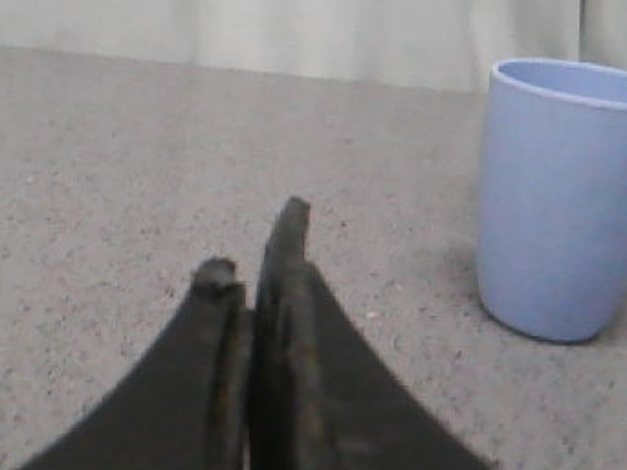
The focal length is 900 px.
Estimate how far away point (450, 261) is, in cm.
44.9
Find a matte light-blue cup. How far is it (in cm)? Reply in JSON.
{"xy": [582, 136], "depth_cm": 34.4}
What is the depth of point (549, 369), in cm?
35.9
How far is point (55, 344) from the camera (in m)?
0.337
